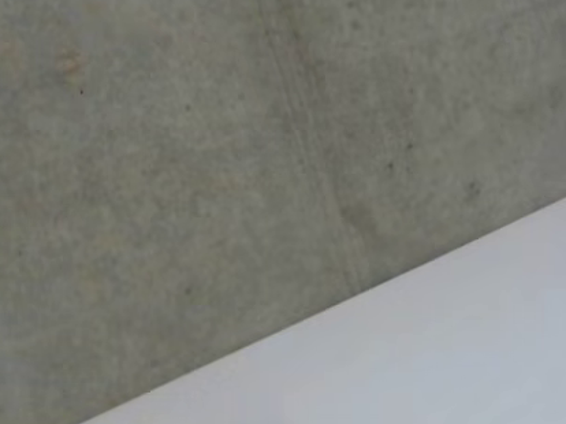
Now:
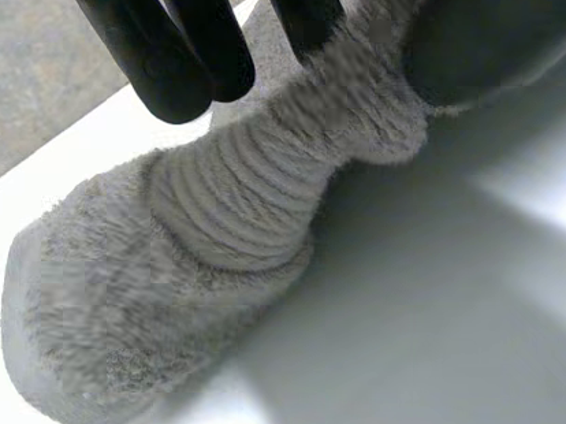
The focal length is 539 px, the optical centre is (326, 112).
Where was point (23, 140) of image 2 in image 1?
[94, 401]
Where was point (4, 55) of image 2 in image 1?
[107, 325]
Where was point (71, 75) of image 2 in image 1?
[153, 352]
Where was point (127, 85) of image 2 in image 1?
[196, 369]
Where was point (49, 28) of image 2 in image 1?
[151, 309]
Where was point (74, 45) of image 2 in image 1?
[165, 327]
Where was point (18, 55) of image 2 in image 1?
[118, 327]
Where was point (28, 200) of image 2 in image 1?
out of view
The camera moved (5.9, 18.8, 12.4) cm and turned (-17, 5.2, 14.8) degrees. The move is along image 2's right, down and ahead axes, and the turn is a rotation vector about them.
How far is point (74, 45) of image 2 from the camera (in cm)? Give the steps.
In image 1: (165, 327)
Lens distortion: small
With the camera's turn undone = (165, 327) rotated by (17, -5.2, -14.8) degrees = (163, 199)
Disparity in y = 199 - 45 = 154 px
Pixels from centre = 199 - 112 = 87 px
Depth = (focal length * move down - pixels from centre * move ahead) / disparity = (539 * 18.8 - 87 * 12.4) / 154 = (10133.2 - 1078.8) / 154 = 9054.4 / 154 = 58.8 cm
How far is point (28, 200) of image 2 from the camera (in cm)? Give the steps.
In image 1: out of view, so can't triangulate
Depth by eye ≈ 50.4 cm
